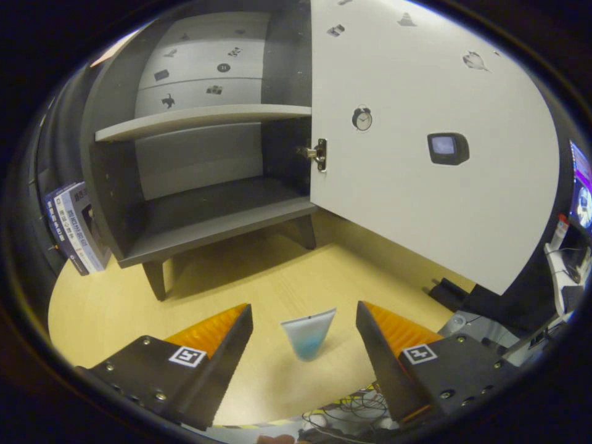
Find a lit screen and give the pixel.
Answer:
[583,197]

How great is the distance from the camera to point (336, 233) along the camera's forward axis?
0.444m

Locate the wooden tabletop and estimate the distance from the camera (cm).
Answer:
(277, 277), 32.8 cm

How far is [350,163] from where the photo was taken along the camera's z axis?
0.262 meters

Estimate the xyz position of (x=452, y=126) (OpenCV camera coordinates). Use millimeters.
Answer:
(149, -110, 129)

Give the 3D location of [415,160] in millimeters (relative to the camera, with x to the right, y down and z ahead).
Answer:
(127, -78, 181)

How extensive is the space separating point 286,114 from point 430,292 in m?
0.431

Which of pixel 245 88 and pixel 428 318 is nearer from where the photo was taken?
pixel 428 318

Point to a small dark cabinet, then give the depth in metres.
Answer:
(197,203), 0.382 metres

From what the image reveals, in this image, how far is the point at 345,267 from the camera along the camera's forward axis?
1.146 feet

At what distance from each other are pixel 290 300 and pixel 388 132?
296 millimetres

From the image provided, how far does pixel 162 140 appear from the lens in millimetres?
386

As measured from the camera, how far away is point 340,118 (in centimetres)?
25.1

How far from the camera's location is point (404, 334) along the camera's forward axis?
0.082m

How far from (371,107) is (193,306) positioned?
0.412m

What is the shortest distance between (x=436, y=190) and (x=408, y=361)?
185mm

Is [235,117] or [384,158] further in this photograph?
[235,117]

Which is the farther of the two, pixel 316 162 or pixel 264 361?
pixel 316 162

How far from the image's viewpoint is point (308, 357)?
0.185 metres

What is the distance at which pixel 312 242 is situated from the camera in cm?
39.7
